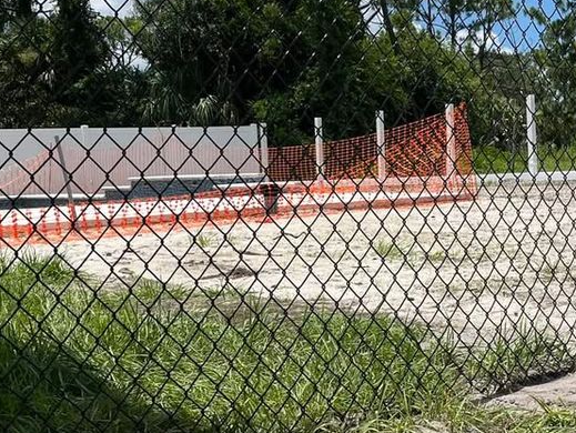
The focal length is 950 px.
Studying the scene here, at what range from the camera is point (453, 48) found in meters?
3.82

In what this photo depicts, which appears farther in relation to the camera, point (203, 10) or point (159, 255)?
point (159, 255)

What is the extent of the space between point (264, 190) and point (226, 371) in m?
0.74

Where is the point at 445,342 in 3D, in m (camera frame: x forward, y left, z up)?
(4.21, -0.71, -0.57)

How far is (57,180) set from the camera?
1759cm

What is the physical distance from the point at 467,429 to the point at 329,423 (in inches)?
18.2

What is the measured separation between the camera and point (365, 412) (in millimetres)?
3249

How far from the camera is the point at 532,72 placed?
380 cm

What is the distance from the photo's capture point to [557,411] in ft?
10.1

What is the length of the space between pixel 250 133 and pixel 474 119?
38.7 feet

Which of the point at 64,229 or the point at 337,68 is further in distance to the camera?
the point at 64,229

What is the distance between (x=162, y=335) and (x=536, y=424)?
1.82 m

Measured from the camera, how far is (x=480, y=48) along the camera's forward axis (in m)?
3.61

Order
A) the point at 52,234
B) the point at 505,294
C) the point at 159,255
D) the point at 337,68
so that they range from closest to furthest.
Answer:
the point at 337,68
the point at 505,294
the point at 159,255
the point at 52,234

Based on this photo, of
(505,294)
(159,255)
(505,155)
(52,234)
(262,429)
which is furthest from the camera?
(52,234)

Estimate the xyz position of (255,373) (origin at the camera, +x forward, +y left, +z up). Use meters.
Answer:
(3.59, 0.11, -0.59)

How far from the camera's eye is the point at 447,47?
391 centimetres

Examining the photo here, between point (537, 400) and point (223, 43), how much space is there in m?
2.15

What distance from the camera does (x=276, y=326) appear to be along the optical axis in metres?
4.01

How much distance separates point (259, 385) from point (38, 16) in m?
1.56

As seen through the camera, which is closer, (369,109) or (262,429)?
(262,429)

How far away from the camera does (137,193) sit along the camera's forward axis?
18.2m

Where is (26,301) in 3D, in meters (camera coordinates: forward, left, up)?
(5.02, 1.29, -0.43)
